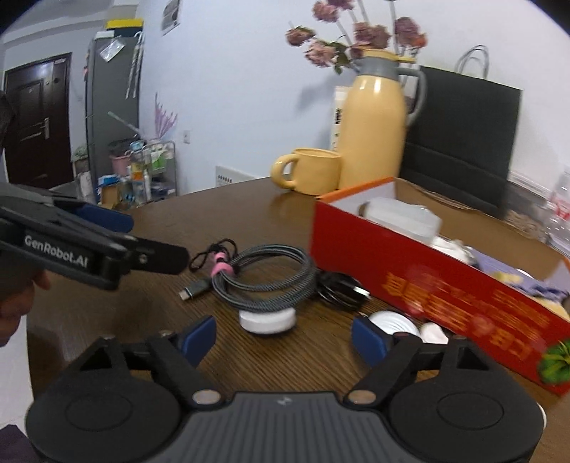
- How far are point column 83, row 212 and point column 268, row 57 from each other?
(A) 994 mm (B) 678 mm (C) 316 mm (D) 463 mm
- A
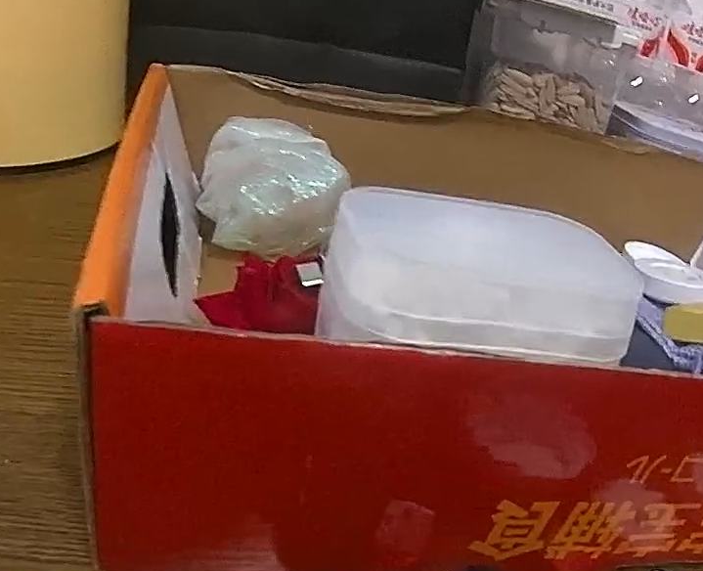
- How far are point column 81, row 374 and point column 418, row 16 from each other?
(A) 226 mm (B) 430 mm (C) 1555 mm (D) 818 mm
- B
